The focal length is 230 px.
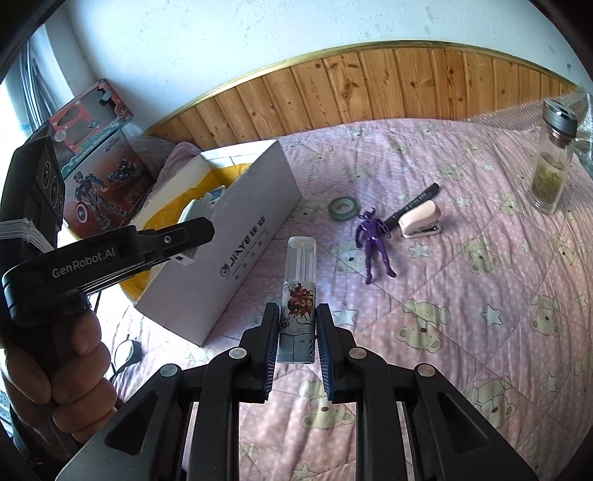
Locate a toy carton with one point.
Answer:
(100, 163)

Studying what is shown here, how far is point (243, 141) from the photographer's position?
0.699 meters

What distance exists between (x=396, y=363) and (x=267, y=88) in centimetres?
68.7

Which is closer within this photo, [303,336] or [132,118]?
[303,336]

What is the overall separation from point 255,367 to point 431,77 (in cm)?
65.3

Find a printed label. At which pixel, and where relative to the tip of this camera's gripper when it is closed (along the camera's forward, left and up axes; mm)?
[299, 292], offset (-8, -1, 14)

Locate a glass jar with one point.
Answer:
(552, 163)

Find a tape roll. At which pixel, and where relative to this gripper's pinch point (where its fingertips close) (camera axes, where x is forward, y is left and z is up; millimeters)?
(344,207), offset (219, -74, 104)

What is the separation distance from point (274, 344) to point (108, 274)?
0.265ft

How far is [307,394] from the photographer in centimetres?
19.9

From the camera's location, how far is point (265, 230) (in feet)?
1.112

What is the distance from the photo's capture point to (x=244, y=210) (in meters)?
0.294

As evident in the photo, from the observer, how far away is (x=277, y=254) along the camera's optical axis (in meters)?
0.338

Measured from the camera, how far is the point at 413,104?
446mm

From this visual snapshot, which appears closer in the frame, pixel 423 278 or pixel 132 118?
pixel 423 278

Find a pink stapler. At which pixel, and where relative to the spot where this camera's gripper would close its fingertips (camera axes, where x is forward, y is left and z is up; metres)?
(421, 220), offset (0.122, -0.154, 0.074)

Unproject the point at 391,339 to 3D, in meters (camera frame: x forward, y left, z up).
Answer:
(0.209, -0.099, -0.091)

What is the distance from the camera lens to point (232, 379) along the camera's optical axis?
6.3 cm

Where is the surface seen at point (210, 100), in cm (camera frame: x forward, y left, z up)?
(58.4, 27.9, 48.7)

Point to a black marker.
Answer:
(419, 202)

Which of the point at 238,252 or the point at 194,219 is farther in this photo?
the point at 238,252

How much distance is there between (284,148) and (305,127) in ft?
0.361

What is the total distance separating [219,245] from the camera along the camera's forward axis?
271 millimetres
